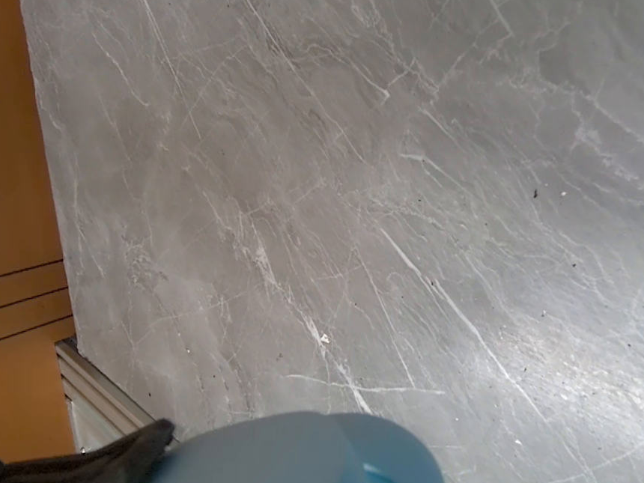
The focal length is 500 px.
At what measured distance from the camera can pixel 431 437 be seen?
0.281m

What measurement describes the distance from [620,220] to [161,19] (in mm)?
324

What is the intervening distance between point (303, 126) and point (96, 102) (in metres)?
0.250

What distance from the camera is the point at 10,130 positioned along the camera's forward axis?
24.13 inches

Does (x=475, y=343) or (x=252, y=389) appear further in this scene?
(x=252, y=389)

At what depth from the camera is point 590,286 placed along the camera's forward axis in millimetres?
195

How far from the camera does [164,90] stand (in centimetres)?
39.5

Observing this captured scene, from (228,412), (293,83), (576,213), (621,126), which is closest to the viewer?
(621,126)

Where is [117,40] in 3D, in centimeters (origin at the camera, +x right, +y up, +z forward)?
(-14.8, 14.2, 42.5)

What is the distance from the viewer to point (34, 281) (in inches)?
26.61

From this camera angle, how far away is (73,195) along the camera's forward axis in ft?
1.832

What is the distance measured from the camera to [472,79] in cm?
21.4

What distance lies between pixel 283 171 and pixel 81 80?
0.835 ft

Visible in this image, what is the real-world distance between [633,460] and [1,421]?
0.727 meters

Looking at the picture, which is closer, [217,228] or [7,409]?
[217,228]

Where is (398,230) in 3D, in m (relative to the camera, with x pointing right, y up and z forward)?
(0.042, 0.005, 0.265)

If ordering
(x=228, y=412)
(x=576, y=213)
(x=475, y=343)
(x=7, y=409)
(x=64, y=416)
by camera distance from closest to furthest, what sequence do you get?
(x=576, y=213), (x=475, y=343), (x=228, y=412), (x=7, y=409), (x=64, y=416)

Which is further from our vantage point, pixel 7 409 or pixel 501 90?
pixel 7 409

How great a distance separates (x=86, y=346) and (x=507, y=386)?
1.772 feet

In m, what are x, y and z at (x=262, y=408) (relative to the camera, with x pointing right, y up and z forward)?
(-0.041, -0.122, 0.405)

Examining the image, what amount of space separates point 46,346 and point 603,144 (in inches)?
27.84

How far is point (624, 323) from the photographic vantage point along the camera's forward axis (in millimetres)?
187

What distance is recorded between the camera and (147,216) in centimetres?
45.8
